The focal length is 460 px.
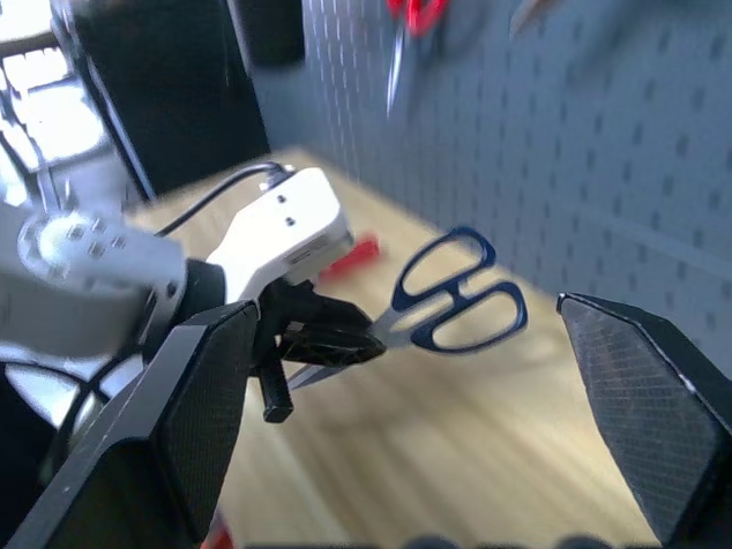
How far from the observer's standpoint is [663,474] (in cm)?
7.1

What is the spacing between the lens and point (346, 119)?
1.634ft

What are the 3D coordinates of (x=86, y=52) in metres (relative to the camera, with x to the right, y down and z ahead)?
(-0.411, -0.327, 0.653)

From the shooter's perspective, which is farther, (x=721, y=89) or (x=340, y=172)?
(x=340, y=172)

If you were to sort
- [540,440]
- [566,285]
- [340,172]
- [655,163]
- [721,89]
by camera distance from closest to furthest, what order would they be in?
1. [721,89]
2. [655,163]
3. [540,440]
4. [566,285]
5. [340,172]

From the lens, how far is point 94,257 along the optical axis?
0.618ft

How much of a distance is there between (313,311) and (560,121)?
0.631 feet

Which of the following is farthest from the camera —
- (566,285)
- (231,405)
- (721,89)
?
(566,285)

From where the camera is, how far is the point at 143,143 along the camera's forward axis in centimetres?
76.1

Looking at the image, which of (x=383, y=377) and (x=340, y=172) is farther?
(x=340, y=172)

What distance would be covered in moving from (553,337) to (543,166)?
129 millimetres

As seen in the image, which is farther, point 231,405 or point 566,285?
point 566,285

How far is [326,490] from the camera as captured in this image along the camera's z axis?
0.285 metres

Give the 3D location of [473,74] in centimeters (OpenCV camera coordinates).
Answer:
(7.7, -14.2, 32.1)

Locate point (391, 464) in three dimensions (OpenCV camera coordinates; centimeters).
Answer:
(1.7, 12.2, 29.2)

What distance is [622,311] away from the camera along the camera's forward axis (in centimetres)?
8.5

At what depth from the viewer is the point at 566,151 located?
0.289 metres

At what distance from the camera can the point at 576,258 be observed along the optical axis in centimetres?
32.2

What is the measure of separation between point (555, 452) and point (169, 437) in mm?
277

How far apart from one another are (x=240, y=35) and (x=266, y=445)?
0.343 metres

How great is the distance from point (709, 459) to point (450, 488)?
9.38 inches

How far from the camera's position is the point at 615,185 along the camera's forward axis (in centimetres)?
27.2

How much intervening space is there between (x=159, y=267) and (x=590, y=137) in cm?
25.1
